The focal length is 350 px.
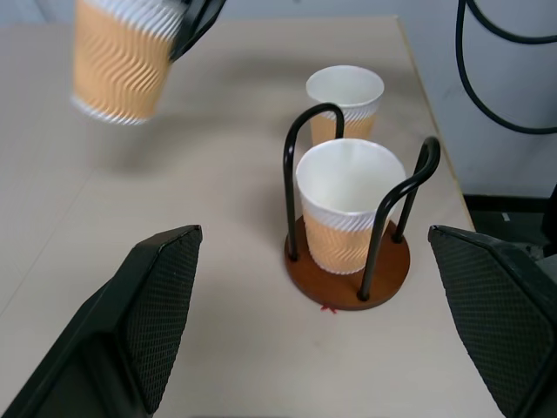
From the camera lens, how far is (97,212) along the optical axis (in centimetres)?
33.8

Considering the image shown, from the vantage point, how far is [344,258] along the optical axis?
0.255 meters

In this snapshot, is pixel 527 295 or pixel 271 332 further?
pixel 271 332

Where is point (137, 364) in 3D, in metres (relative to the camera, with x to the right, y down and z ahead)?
(-0.026, 0.029, 0.063)

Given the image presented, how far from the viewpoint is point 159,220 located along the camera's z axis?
327 mm

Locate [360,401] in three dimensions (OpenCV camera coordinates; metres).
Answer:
(0.054, 0.126, 0.224)

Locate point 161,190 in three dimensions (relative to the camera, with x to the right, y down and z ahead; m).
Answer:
(-0.120, -0.021, 0.352)

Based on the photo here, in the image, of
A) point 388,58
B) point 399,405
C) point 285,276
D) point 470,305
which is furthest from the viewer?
point 388,58

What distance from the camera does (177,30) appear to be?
8.84 inches

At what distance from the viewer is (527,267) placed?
69mm

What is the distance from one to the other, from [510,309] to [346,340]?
0.649ft

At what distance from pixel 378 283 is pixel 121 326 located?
9.36 inches

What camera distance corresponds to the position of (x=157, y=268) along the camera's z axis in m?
0.072

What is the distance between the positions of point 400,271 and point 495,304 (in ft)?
0.691

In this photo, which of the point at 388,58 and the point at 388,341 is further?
the point at 388,58

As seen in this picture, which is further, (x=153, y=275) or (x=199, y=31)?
(x=199, y=31)

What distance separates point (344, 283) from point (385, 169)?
94mm

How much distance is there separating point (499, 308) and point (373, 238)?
0.132m

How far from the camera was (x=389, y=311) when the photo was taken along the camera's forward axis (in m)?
0.262

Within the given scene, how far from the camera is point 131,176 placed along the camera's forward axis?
0.367 metres

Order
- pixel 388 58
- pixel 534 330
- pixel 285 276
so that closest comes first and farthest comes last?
1. pixel 534 330
2. pixel 285 276
3. pixel 388 58

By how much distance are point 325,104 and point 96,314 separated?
0.682ft

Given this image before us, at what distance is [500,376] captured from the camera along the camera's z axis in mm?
70
